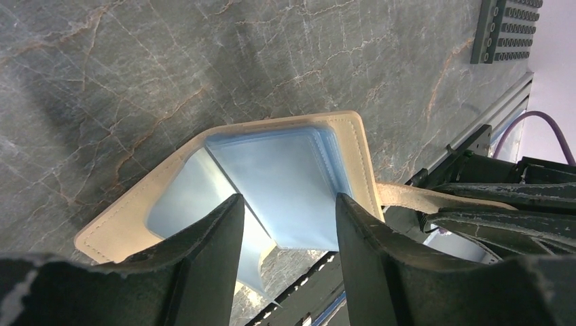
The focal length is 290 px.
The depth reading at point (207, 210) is 17 centimeters.
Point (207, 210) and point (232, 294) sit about 7 centimeters from each other.
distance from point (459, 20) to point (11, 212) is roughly 38 centimeters
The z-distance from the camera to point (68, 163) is 12 centimeters.
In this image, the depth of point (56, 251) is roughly 13 centimeters.
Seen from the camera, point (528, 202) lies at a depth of 11 centimeters.
